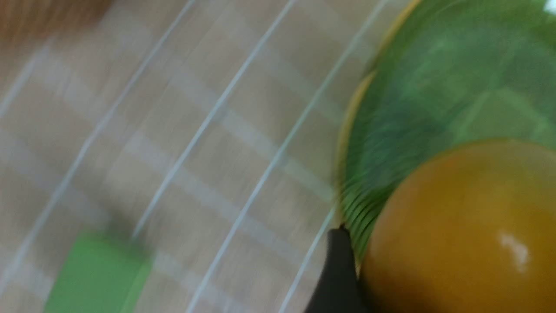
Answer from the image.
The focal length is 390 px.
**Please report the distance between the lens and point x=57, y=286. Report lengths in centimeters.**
~17.2 centimeters

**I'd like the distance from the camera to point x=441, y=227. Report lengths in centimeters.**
~9.3 centimeters

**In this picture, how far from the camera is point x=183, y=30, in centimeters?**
~24.1 centimeters

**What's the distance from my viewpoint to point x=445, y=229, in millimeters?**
~92 millimeters

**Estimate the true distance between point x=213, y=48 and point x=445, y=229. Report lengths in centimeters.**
~19.3 centimeters

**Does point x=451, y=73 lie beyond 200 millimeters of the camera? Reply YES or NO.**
YES

